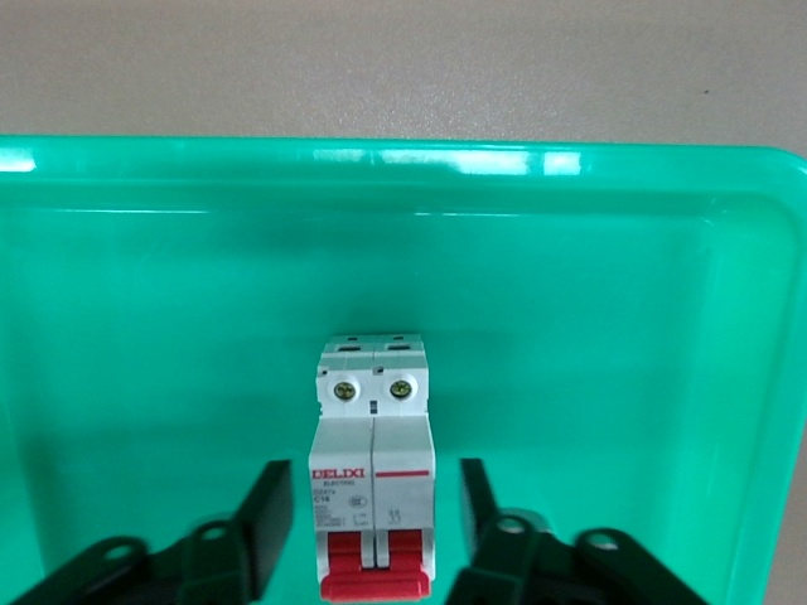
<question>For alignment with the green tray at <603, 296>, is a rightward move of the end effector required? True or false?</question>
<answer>true</answer>
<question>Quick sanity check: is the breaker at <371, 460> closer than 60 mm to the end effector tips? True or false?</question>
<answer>true</answer>
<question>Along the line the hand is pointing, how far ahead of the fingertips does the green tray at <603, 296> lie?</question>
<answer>The green tray at <603, 296> is 31 mm ahead.</answer>
